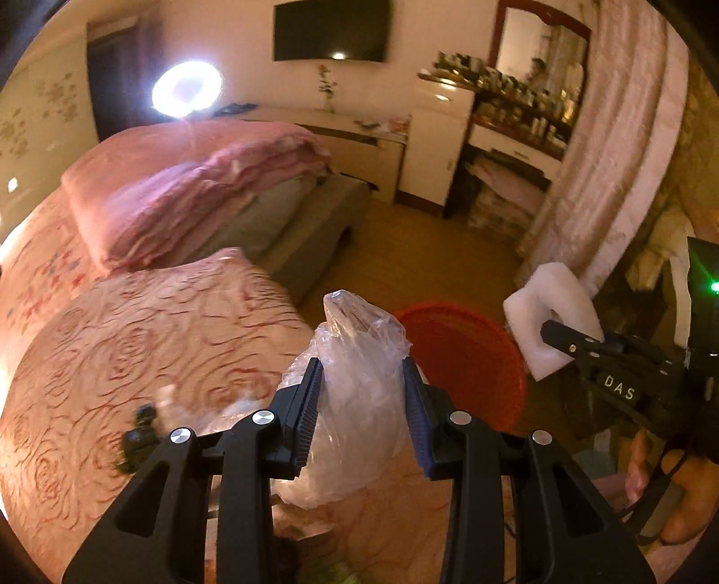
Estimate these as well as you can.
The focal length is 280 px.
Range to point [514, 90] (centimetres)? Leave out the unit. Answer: 101.1
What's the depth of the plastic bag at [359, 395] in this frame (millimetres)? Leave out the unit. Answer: 108
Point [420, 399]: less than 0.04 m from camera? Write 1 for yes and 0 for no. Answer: 0
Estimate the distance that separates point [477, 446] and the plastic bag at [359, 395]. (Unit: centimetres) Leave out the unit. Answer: 5.6
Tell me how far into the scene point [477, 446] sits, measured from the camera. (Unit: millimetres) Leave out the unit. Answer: 61
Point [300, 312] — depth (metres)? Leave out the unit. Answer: 1.023
